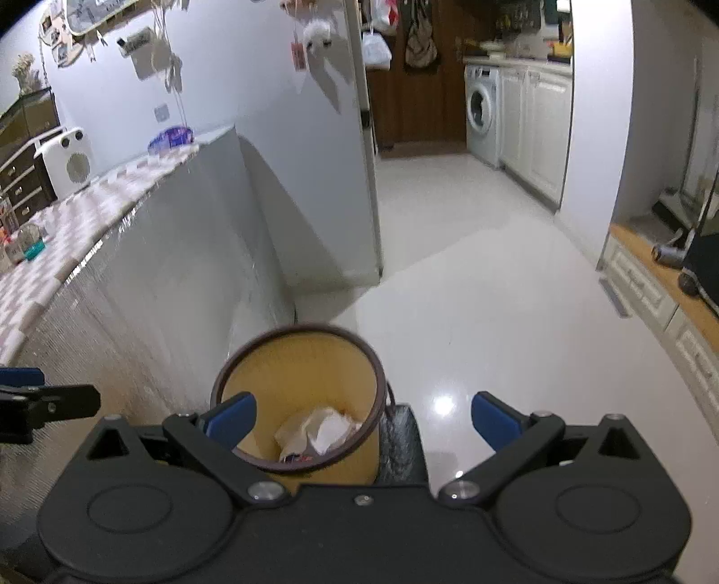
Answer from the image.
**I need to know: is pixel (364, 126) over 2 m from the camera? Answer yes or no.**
no

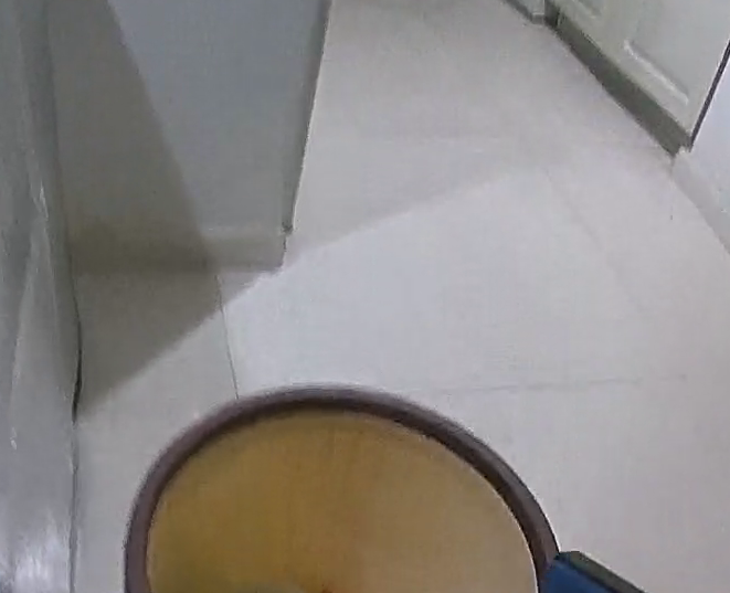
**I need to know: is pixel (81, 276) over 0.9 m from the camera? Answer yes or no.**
yes

